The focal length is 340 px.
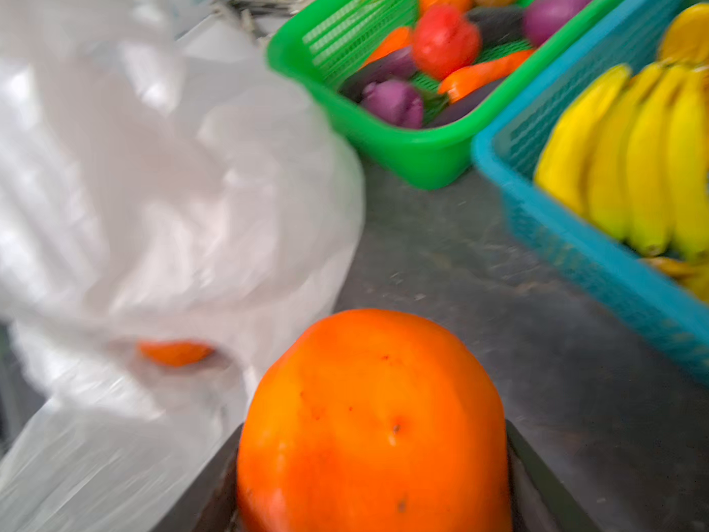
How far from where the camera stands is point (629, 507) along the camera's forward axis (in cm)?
22.2

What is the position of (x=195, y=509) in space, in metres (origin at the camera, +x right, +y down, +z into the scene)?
(-0.030, 0.043, 0.068)

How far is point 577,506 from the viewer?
6.3cm

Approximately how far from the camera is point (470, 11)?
389mm

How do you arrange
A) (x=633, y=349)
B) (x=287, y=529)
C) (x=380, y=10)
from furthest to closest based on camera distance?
(x=380, y=10) → (x=633, y=349) → (x=287, y=529)

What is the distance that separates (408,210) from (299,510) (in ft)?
1.020

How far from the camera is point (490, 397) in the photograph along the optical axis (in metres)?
0.080

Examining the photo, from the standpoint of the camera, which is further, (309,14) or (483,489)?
(309,14)

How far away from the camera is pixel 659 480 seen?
8.82 inches

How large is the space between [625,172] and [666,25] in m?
0.160

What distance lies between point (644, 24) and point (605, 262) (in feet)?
0.825

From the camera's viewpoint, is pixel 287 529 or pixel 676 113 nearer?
pixel 287 529

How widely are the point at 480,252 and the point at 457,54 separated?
0.198 meters

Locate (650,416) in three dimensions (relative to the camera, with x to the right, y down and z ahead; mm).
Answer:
(216, 103, 239)

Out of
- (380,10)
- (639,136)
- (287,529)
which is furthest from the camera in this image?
(380,10)

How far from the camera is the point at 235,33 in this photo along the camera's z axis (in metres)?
0.551

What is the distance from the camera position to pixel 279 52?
0.356 metres

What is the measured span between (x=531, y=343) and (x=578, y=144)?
6.09 inches

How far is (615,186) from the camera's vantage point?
27.4 centimetres

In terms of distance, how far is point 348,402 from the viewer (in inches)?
2.86

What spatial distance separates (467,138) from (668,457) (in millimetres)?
256

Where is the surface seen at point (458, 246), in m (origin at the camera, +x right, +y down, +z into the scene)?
(0.101, -0.018, 0.324)

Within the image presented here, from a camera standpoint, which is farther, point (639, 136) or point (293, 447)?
point (639, 136)
